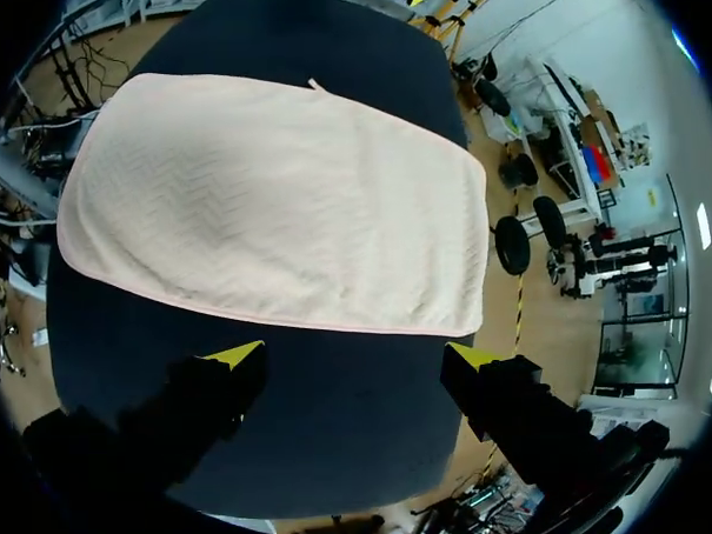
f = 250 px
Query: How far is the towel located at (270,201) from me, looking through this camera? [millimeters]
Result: Maybe 279 millimeters.
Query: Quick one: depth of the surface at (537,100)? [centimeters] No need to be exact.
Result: It's about 147 centimeters away.
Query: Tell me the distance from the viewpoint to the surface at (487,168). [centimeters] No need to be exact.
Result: About 153 centimeters from the camera.
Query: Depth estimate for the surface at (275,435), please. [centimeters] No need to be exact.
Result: It's about 25 centimeters away.
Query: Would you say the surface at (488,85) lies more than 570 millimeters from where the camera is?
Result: yes
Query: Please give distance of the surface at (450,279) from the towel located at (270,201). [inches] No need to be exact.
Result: Best guess: 11 inches.
